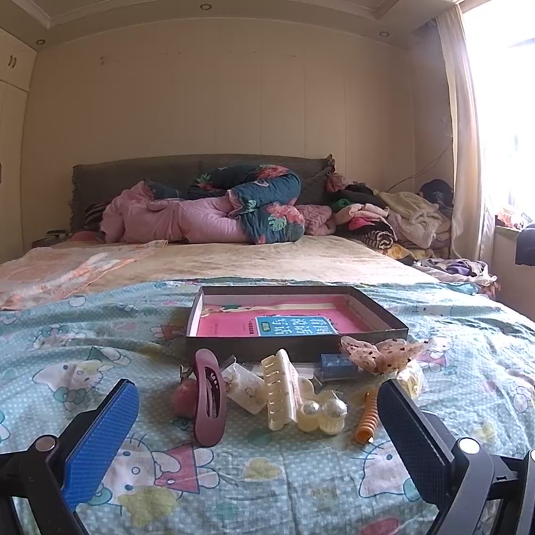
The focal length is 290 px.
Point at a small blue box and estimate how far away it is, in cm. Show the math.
Position in the image: (335, 367)
Endpoints: (318, 368), (357, 367)
Apparent size = √((357 − 318)² + (368 − 367)²) = 39 px
Physical size ≈ 4.3 cm
Distance from the camera = focal length × physical size / apparent size = 290 × 4.3 / 39 = 32.0 cm
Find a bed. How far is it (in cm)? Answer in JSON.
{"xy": [257, 514], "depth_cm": 17.1}
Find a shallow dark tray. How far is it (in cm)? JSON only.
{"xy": [295, 338], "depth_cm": 35.2}
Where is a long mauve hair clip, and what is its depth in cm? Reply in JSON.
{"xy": [209, 405], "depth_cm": 25.5}
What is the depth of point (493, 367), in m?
0.319
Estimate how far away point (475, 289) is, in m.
0.681
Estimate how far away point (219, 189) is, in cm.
179.6
